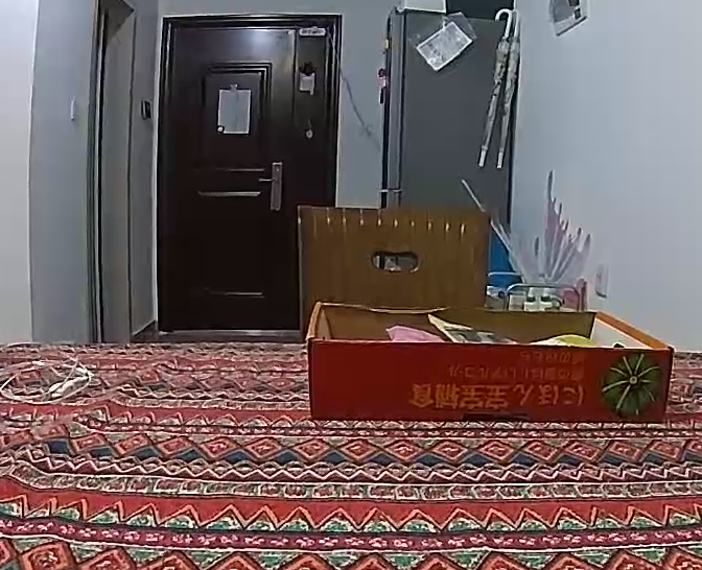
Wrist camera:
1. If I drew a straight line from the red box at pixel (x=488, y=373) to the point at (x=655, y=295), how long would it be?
1.33 m.
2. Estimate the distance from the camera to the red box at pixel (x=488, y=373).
0.65 m.
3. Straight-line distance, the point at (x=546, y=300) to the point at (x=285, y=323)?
2.96 m.
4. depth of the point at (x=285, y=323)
5.10 m.
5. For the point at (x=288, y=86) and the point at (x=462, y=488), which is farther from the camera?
The point at (x=288, y=86).
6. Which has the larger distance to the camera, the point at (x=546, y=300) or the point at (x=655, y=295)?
The point at (x=546, y=300).
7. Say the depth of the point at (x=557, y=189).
2.70 m.
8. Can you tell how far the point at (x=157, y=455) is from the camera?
0.56 m.
